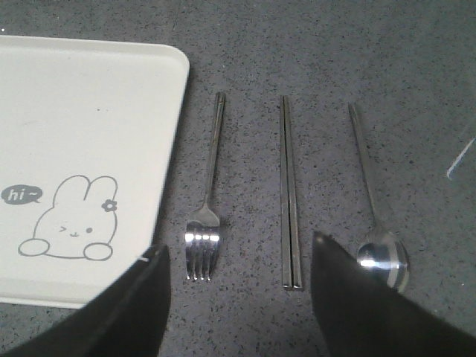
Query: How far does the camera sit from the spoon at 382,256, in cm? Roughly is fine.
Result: 27
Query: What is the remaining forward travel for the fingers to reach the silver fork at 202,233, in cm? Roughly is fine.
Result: 14
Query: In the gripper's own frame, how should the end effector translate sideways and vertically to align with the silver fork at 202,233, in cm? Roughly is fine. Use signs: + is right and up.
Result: (-3, -7)
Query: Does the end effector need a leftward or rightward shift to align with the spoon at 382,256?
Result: right
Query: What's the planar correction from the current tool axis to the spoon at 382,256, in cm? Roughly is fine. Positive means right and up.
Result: (10, -8)
